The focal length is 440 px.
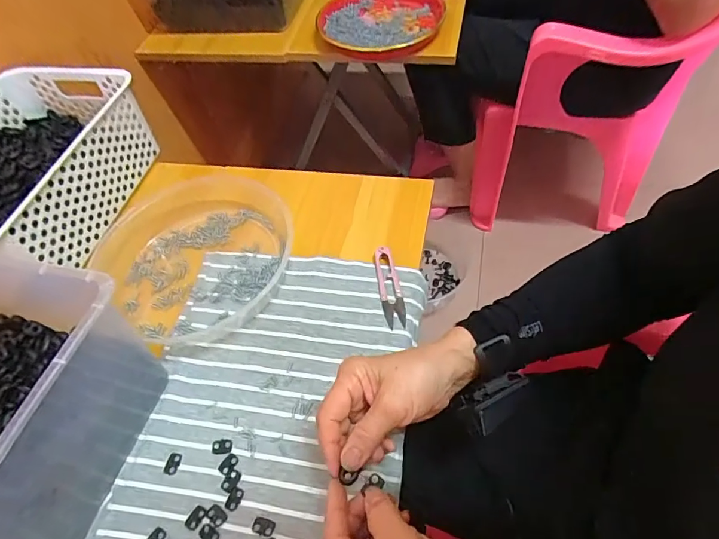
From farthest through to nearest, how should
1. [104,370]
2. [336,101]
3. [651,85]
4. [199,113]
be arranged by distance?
[199,113], [336,101], [651,85], [104,370]

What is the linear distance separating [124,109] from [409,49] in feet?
1.458

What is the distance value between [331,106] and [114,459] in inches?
35.24

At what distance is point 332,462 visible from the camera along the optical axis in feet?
1.048

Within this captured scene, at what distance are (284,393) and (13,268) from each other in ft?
1.011

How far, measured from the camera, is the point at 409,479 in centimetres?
47.9

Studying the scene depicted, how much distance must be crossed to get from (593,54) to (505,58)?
0.626 feet

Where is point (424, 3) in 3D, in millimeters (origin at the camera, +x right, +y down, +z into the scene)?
(121, -488, 824)

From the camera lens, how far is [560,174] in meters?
1.093

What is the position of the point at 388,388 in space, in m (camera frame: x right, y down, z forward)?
(0.022, 0.089, 0.322)

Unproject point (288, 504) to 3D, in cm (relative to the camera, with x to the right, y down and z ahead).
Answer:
(-6.0, 20.1, 37.2)

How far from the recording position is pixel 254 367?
452mm

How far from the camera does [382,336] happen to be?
17.77 inches

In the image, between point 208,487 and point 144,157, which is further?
point 144,157

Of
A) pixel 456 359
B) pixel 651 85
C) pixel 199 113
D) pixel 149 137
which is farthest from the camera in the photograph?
pixel 199 113

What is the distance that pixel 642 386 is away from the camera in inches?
15.46

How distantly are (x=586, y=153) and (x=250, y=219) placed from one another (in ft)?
2.825

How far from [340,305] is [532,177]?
0.810m

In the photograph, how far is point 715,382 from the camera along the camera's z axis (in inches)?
14.42

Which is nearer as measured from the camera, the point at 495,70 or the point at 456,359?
the point at 456,359

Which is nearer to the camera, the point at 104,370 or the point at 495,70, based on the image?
the point at 104,370

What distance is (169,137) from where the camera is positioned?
1.079 m

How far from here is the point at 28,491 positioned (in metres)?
0.385
